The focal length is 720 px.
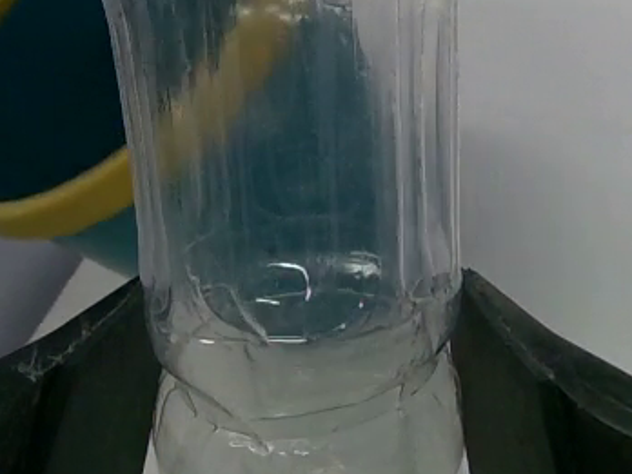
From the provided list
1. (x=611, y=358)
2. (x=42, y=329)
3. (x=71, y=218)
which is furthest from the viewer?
(x=42, y=329)

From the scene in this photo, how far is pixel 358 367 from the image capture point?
0.515ft

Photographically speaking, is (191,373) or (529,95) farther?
(529,95)

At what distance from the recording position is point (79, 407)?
0.099 meters

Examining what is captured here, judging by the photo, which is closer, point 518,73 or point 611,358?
point 611,358

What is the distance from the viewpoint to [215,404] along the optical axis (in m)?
0.148

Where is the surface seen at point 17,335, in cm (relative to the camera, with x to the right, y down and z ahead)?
(-30.9, 10.1, 75.6)

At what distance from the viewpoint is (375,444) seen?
0.162m

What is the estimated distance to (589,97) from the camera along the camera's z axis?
0.520 metres

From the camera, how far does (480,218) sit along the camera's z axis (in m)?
0.521

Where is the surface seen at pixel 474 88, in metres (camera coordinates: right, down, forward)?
(0.130, -0.122, 0.578)

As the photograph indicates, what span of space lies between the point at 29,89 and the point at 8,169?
64 millimetres

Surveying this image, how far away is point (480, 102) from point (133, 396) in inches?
19.38

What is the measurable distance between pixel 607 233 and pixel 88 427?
430mm

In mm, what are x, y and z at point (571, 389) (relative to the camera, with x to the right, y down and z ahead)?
(30, 18, 86)

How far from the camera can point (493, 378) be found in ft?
0.370

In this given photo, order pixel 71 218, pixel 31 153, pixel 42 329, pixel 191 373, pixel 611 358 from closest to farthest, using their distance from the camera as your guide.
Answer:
pixel 191 373
pixel 71 218
pixel 611 358
pixel 31 153
pixel 42 329

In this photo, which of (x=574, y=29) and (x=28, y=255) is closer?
(x=574, y=29)

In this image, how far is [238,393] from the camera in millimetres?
149

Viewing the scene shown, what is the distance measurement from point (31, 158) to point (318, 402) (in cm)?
38.8

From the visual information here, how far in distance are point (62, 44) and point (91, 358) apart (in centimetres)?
44.6

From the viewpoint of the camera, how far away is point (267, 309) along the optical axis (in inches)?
5.91

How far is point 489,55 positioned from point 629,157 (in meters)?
0.158
